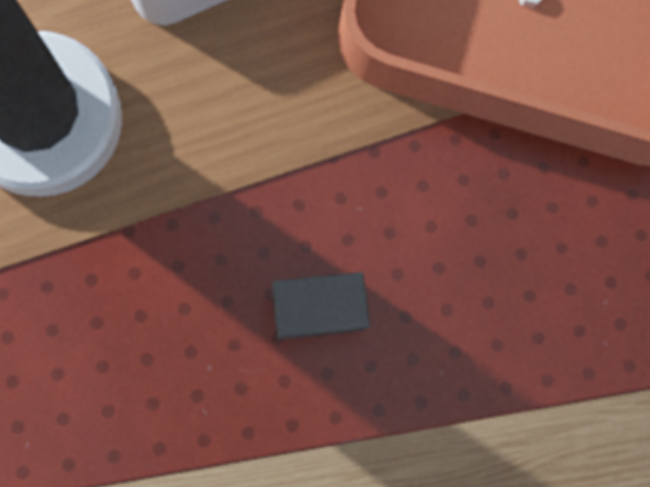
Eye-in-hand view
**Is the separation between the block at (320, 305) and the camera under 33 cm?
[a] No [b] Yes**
a

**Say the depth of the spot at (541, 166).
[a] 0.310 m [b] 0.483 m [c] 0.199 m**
b

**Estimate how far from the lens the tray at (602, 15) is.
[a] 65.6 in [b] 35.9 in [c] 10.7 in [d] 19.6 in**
d

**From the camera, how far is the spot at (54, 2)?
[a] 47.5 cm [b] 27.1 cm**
a

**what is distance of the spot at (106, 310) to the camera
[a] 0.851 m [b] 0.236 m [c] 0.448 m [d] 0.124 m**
c

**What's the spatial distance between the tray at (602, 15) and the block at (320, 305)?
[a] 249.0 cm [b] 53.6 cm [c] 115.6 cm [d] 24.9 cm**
d

